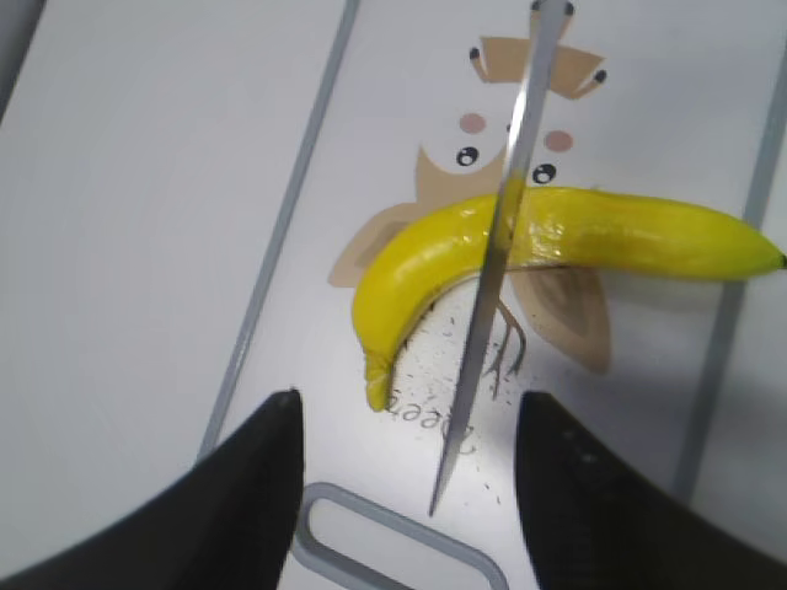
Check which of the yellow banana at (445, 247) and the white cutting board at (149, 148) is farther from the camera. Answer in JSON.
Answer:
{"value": "white cutting board"}
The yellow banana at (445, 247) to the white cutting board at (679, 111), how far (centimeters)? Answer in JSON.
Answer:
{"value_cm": 12.1}
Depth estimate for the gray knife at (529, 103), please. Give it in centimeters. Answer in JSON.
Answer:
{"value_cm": 28.8}
